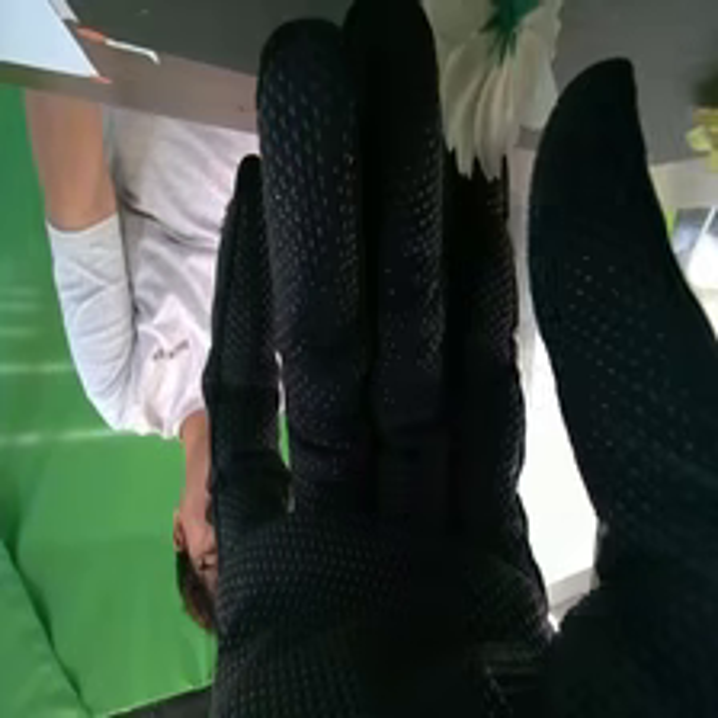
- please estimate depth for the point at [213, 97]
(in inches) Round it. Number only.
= 10
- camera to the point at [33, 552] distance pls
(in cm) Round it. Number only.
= 109
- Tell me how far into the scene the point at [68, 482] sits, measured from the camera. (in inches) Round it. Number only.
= 44
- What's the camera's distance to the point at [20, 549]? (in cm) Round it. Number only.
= 107
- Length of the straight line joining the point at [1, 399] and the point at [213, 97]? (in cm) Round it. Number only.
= 119
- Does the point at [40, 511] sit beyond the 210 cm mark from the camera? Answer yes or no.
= No.
